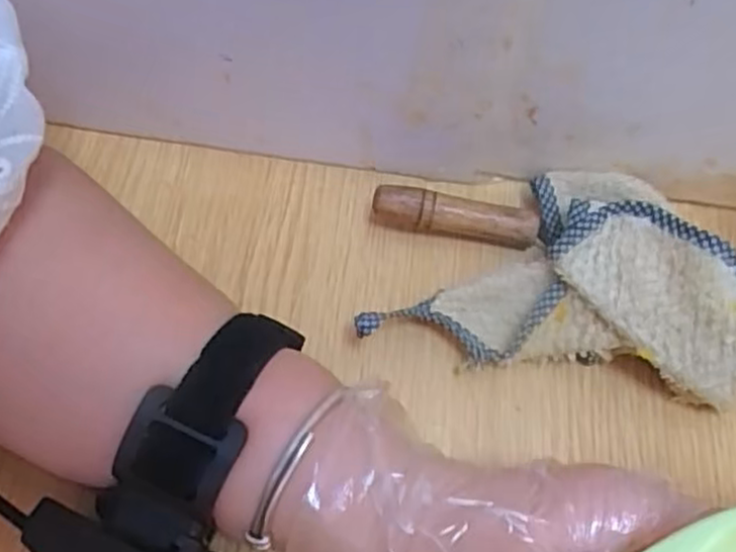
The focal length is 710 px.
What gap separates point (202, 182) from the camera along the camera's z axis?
344mm

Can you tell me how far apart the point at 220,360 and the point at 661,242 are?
0.180m

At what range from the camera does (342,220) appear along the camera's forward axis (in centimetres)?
33.8

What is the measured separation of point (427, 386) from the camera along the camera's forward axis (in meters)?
0.304

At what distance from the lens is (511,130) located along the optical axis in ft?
1.037

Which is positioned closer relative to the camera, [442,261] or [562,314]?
[562,314]

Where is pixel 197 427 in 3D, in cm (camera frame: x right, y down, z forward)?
(-5.4, 4.8, 22.7)

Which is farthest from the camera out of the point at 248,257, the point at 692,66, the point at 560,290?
the point at 248,257

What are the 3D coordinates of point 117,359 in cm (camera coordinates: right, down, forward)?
(-8.2, 2.7, 23.3)

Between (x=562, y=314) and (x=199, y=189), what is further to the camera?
(x=199, y=189)

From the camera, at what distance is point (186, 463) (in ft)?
0.732

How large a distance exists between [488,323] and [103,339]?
0.158 meters

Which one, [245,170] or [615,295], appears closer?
[615,295]

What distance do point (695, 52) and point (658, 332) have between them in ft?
0.348

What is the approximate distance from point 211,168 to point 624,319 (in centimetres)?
20.3

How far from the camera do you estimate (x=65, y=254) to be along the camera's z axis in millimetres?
244

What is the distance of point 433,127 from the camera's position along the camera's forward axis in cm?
31.3

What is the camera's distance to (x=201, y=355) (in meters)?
0.239

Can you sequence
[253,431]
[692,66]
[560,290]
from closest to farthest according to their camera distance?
[253,431] → [692,66] → [560,290]

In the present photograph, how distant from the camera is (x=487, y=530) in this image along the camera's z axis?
0.642 feet

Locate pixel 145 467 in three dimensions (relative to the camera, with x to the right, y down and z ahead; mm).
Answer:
(-71, 61, 226)

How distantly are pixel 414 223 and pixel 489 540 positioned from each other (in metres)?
0.161

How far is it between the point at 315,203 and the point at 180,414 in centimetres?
14.2
